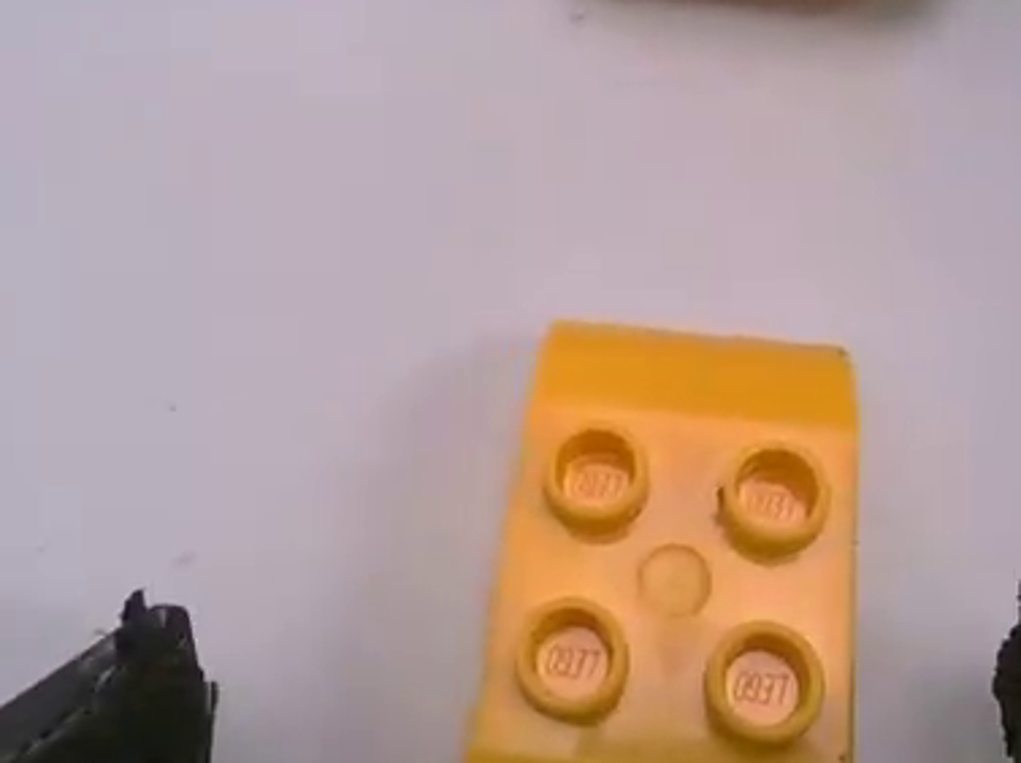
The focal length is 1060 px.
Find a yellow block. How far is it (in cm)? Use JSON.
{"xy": [662, 718], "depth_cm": 8.5}
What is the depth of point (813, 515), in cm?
9.0
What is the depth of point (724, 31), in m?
0.15
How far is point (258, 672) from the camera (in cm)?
11.1
